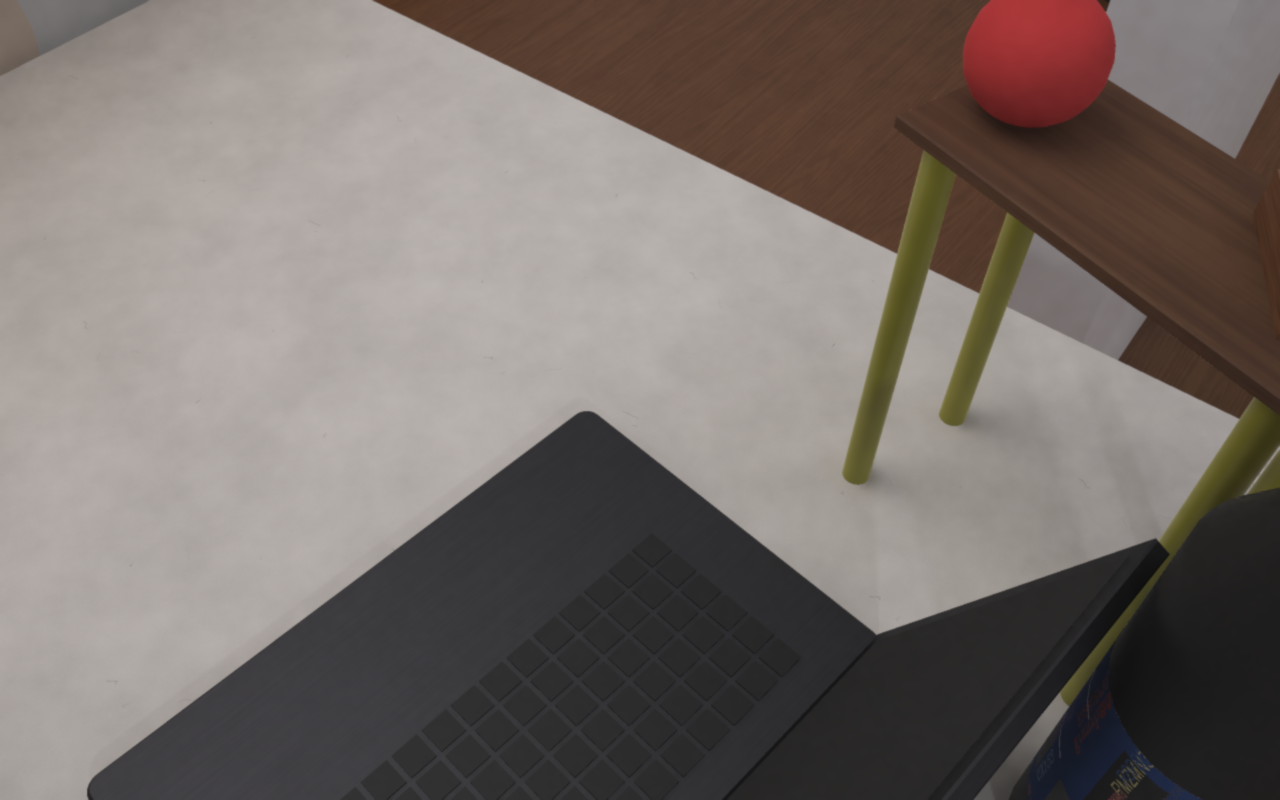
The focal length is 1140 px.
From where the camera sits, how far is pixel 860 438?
0.663m

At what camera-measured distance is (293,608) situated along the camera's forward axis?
635mm

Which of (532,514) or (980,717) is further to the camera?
(532,514)

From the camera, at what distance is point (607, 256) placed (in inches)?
32.42

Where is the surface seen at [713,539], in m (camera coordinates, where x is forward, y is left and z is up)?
(0.655, -0.042, -0.080)

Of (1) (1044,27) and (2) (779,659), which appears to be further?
(2) (779,659)

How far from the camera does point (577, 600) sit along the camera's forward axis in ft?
2.055

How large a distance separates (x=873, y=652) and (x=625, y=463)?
0.617 ft

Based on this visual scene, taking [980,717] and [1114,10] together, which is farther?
[1114,10]

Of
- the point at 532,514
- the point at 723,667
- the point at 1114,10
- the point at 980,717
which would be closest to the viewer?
the point at 980,717

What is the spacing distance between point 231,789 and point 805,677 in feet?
0.964

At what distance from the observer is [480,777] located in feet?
1.843

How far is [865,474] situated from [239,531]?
1.225 feet

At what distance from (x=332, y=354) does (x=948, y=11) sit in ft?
6.904

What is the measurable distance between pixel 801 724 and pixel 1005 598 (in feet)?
0.421

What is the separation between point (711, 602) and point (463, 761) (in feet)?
0.515

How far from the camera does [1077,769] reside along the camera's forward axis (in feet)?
1.558

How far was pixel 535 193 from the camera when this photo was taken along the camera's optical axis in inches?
34.15

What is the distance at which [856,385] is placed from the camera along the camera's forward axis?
29.43 inches

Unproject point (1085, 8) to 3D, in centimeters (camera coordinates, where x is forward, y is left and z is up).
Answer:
(46.8, -18.3, 16.1)

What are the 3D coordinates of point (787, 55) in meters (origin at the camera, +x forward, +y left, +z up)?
(2.369, -0.307, 0.717)

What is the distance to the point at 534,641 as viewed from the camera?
61.1cm

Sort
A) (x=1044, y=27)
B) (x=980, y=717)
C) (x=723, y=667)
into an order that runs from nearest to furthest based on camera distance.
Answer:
(x=980, y=717), (x=1044, y=27), (x=723, y=667)
